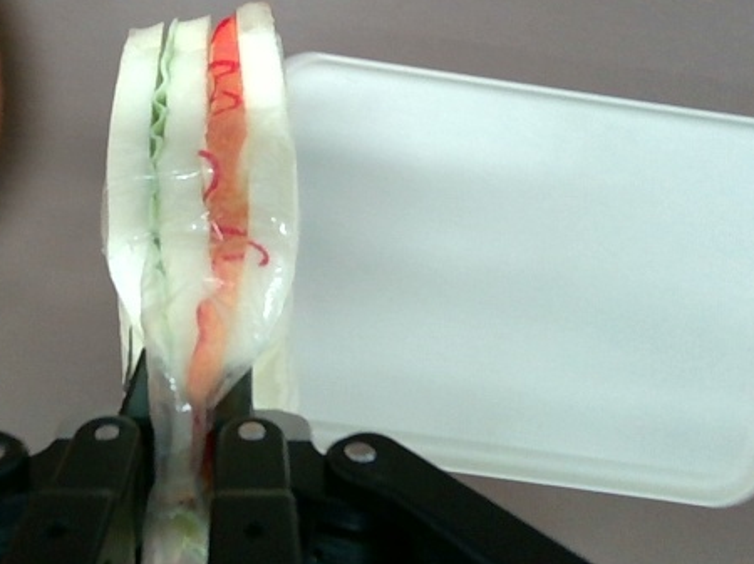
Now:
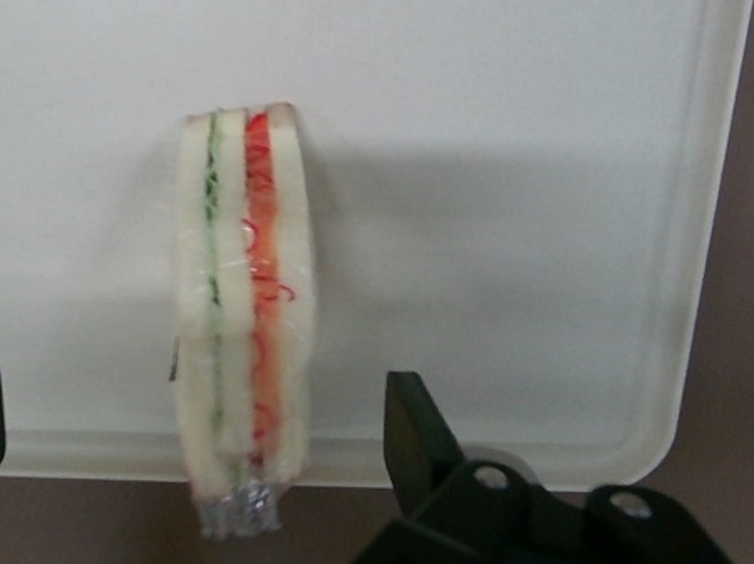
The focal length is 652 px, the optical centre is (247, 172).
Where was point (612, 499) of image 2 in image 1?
on the gripper
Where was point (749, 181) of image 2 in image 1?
out of view
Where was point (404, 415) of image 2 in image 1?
on the gripper
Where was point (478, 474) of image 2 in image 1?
on the gripper
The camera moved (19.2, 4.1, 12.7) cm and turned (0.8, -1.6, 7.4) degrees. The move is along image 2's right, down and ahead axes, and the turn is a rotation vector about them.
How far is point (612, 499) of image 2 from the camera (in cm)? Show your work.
Match in image 1: it moves with the camera, so can't triangulate
Depth by eye ≈ 9.7 cm
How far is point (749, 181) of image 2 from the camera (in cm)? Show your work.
Match in image 1: out of view, so can't triangulate
Depth by eye ≈ 28.1 cm
